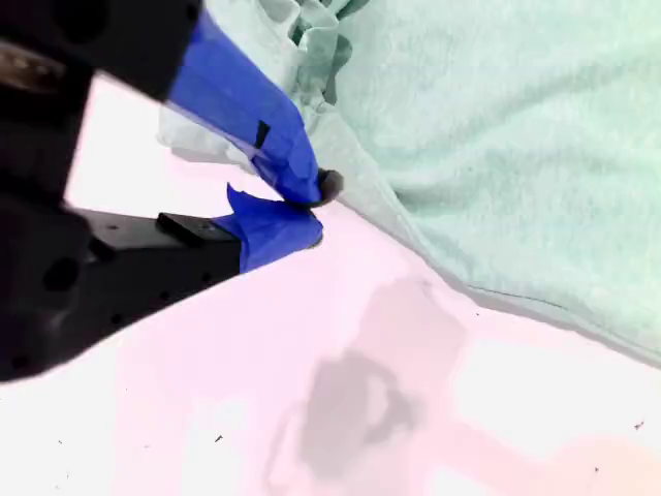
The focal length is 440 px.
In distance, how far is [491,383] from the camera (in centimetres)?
14.6

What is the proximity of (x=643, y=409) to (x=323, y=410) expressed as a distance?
0.355 ft

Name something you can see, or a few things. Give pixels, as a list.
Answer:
- tshirt (496, 155)

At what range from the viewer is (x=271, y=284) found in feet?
0.693

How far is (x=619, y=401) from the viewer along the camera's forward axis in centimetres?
12.9

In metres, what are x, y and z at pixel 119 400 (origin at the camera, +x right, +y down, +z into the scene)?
(-0.130, 0.099, 0.252)

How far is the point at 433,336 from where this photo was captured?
0.161 metres

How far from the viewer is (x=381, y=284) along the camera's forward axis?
177 mm

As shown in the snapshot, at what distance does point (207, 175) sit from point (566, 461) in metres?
0.227

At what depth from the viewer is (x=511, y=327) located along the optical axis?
0.488 ft

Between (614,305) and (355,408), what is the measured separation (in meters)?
0.098

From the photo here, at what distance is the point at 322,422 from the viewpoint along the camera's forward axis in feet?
0.582

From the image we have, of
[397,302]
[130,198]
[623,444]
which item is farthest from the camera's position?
[130,198]

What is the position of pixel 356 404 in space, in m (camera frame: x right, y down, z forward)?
(0.001, 0.070, 0.171)

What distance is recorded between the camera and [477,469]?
0.142 metres

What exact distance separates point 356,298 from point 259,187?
93mm

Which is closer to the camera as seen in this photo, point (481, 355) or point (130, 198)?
point (481, 355)

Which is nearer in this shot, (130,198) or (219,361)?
(219,361)
